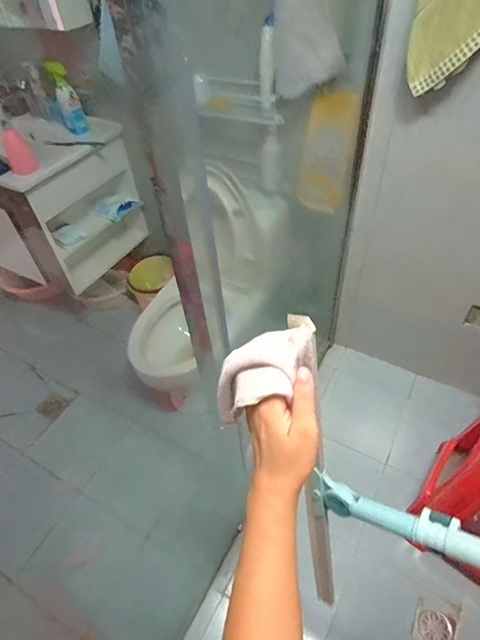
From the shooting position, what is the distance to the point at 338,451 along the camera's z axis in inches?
65.41

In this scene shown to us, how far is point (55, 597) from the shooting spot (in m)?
1.398

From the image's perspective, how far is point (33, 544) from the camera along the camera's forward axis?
4.722 feet

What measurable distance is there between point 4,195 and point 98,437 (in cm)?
99.5

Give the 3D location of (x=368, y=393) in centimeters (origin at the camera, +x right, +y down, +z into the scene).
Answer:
(54.1, 30.9, 167.4)

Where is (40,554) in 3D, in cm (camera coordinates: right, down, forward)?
(-71.7, 84.2, 143.4)

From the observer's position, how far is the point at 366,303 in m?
1.552

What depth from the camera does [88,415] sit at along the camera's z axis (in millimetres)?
1704

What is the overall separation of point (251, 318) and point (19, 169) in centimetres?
95.8

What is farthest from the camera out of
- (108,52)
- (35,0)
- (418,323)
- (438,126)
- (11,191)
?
(35,0)

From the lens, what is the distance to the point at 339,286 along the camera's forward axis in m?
1.535

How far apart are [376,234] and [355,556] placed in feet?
3.329

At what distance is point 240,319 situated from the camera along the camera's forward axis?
1.546m

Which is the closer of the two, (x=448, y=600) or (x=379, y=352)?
(x=448, y=600)

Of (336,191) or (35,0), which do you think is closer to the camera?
(336,191)

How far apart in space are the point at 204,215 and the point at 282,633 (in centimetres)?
123.4

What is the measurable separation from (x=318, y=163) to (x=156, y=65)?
1.918 feet

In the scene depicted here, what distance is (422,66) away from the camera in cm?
87.9

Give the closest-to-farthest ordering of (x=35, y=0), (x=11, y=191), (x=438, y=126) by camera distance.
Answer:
(x=438, y=126)
(x=11, y=191)
(x=35, y=0)

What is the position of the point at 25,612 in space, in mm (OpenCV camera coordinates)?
(-718, 981, 1336)

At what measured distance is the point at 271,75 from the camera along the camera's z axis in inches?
41.19

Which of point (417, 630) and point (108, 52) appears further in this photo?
point (108, 52)

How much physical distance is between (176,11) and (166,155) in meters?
0.424
